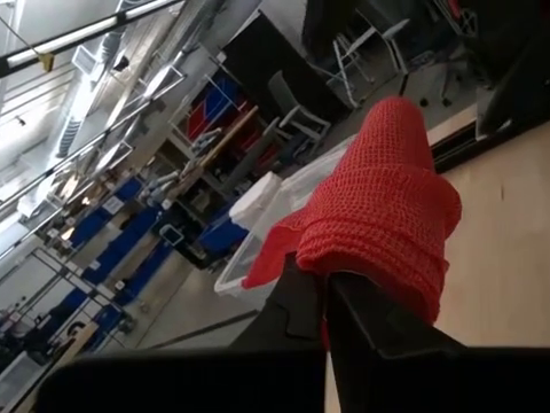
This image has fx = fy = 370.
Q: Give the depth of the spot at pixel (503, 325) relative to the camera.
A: 30.9 centimetres
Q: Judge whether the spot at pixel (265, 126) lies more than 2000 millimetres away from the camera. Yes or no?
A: yes
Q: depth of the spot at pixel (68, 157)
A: 527.7 centimetres
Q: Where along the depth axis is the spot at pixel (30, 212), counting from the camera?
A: 505.4 centimetres
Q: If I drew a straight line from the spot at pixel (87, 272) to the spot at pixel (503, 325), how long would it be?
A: 477.5 centimetres
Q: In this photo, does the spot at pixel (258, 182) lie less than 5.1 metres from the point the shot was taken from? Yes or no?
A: yes
